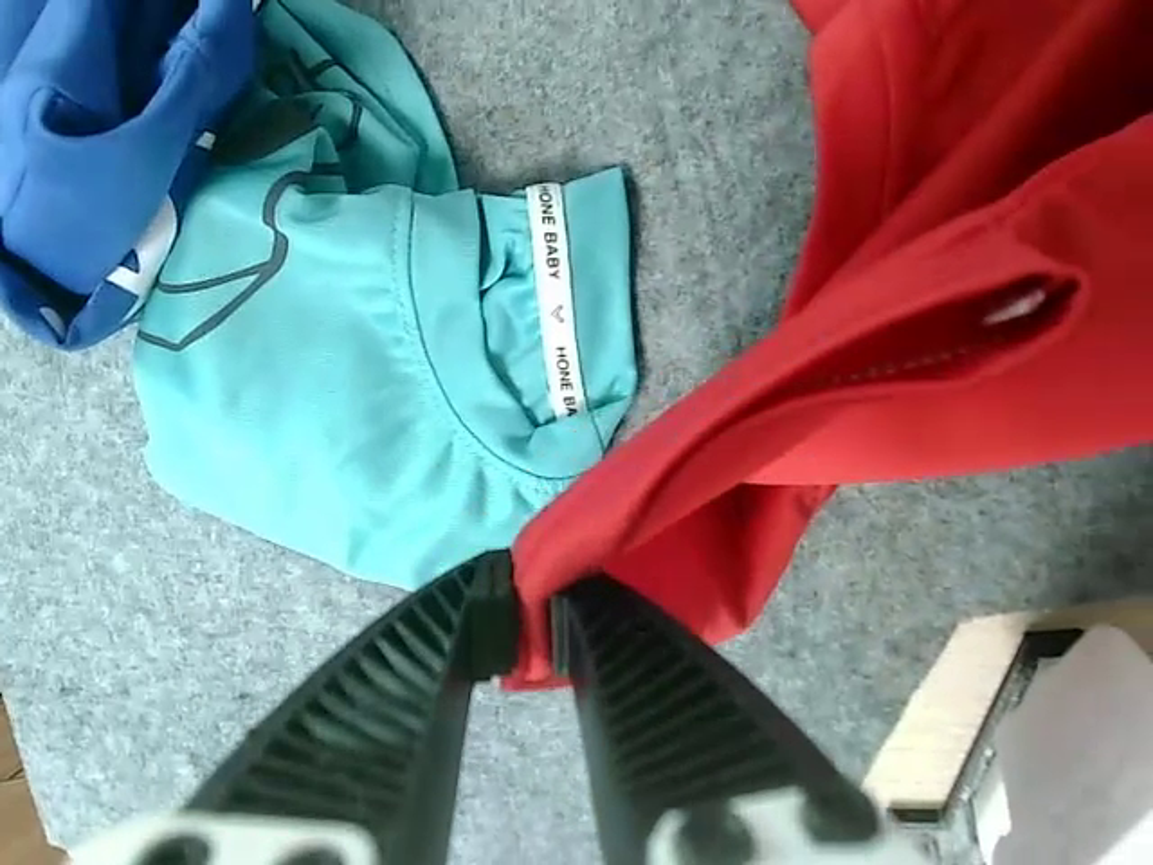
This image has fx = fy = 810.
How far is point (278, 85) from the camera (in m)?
0.249
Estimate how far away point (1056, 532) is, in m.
0.208
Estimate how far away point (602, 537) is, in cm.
12.2
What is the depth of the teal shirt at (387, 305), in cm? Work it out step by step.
True size ≈ 13.7 cm
Edges: (183, 225), (629, 400)
Size in pixels = √((629 − 183)² + (400 − 225)²) = 479 px
Depth = focal length × true size / size in pixels = 810 × 13.7 / 479 = 23.2 cm
